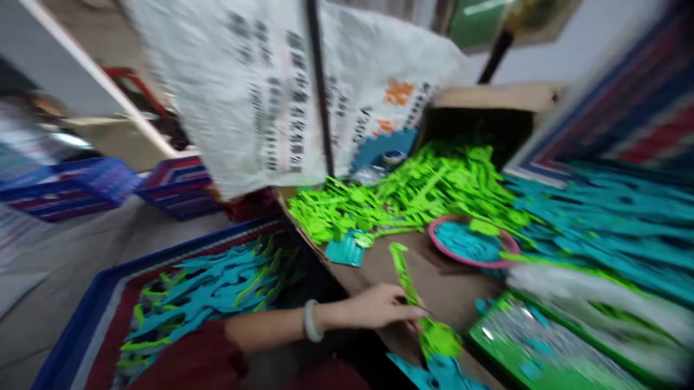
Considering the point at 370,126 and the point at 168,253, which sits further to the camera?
the point at 168,253

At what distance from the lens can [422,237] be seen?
1.604ft

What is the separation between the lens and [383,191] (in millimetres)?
621

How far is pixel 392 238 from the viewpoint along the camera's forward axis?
486mm

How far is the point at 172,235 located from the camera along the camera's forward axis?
62.28 inches

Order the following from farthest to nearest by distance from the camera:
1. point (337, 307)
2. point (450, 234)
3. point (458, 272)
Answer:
point (450, 234), point (458, 272), point (337, 307)

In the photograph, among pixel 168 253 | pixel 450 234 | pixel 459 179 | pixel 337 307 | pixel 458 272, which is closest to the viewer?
pixel 337 307

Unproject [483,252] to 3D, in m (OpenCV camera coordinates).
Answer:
(0.329, 0.167, 0.387)

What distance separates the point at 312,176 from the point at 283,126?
9.06 inches

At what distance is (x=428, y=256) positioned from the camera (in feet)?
1.404

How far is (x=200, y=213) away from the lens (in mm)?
1477

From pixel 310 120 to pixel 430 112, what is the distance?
43.1 centimetres

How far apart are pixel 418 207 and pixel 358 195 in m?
0.191

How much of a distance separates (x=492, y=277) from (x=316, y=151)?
0.602 metres

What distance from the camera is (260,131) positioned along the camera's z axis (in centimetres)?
37.7

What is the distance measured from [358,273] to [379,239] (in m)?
0.131

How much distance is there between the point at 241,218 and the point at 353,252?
1382 millimetres

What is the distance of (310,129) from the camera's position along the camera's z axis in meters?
0.453

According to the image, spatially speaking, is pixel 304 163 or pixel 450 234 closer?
pixel 450 234

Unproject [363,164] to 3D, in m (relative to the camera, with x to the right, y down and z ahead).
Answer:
(0.094, -0.163, 0.654)

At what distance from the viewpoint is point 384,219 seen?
536mm

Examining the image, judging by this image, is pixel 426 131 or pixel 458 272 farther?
pixel 426 131

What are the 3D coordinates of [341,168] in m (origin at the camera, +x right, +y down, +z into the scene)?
(0.009, -0.149, 0.672)
